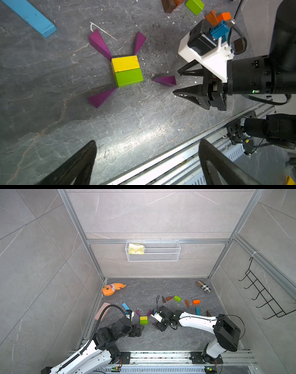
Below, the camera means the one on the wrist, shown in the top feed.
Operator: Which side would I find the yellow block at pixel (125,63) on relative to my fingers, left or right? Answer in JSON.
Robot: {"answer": "left"}
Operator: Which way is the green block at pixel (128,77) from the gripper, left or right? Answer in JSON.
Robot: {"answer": "left"}
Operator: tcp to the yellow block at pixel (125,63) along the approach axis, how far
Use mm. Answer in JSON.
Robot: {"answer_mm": 169}
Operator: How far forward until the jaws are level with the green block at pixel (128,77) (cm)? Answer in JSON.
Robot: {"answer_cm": 15.5}
